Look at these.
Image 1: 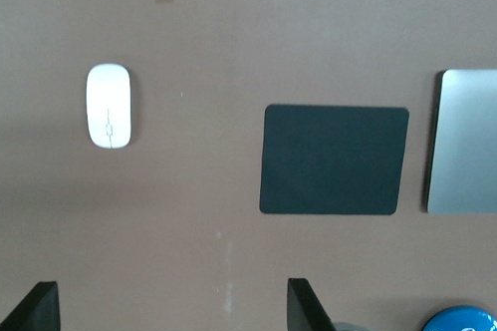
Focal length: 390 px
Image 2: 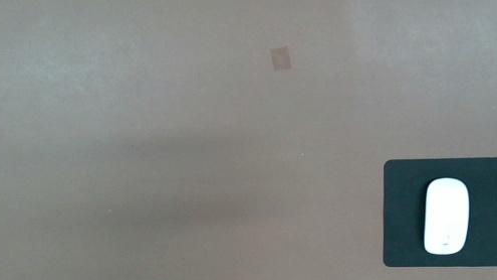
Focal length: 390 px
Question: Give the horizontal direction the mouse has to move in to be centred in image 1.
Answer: right

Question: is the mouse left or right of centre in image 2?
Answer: right

